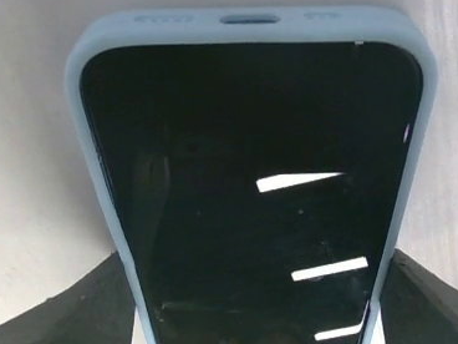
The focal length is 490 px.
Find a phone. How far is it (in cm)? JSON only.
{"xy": [252, 137], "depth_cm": 10.6}
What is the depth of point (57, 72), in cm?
11.0
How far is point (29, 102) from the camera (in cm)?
11.6
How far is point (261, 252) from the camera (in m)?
0.131
